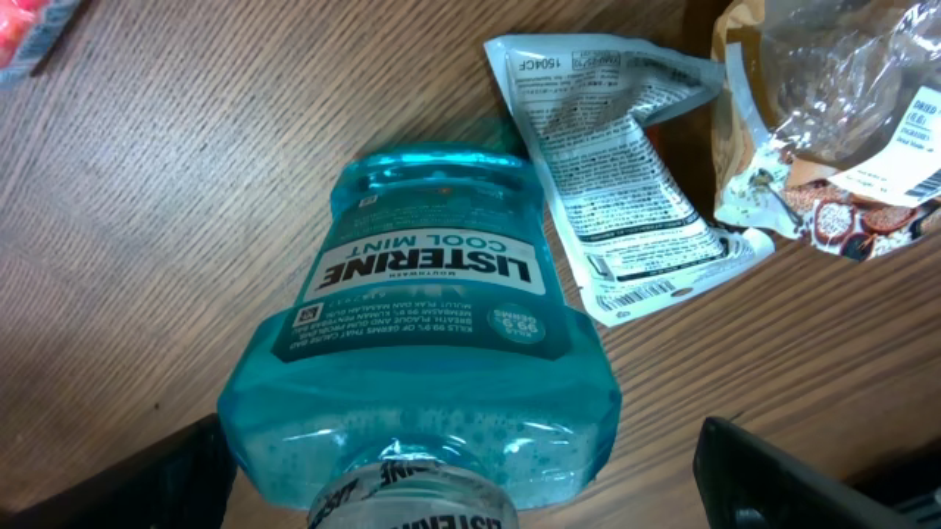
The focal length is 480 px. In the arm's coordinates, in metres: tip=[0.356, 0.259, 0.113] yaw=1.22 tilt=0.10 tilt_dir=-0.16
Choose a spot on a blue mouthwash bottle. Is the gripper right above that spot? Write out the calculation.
Blue mouthwash bottle: at (419, 401)
Going straight down, the gripper lands at: (462, 197)
Offset right in the picture ≈ -0.007 m
Offset up in the picture ≈ 0.021 m, after correcting for the viewing angle (in raw pixels, the point is below the landing spot)
Picture right, in the arm's axes = (cos(yaw), sin(yaw)) = (cos(1.22), sin(1.22)) = (0.344, 0.939)
Picture up, in the arm's axes = (-sin(yaw), cos(yaw)) = (-0.939, 0.344)
Move = offset right · picture right + offset up · picture up = -0.007 · (0.344, 0.939) + 0.021 · (-0.939, 0.344) = (-0.022, 0.001) m
Target = tip + move = (0.356, 0.259) + (-0.022, 0.001) = (0.334, 0.260) m
Length of the move = √((-0.022)² + 0.001²) = 0.022 m
Lined up (within 0.02 m)? 0.022 ≥ 0.02, so no
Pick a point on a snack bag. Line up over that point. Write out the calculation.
Snack bag: at (593, 87)
Going straight down, the gripper lands at: (462, 197)
Offset right in the picture ≈ 0.044 m
Offset up in the picture ≈ 0.049 m
Picture right, in the arm's axes = (cos(yaw), sin(yaw)) = (cos(1.22), sin(1.22)) = (0.344, 0.939)
Picture up, in the arm's axes = (-sin(yaw), cos(yaw)) = (-0.939, 0.344)
Move = offset right · picture right + offset up · picture up = 0.044 · (0.344, 0.939) + 0.049 · (-0.939, 0.344) = (-0.031, 0.058) m
Target = tip + move = (0.356, 0.259) + (-0.031, 0.058) = (0.325, 0.317) m
Length of the move = √((-0.031)² + 0.058²) = 0.066 m
Lined up already (within 0.02 m)? 0.066 ≥ 0.02, so no
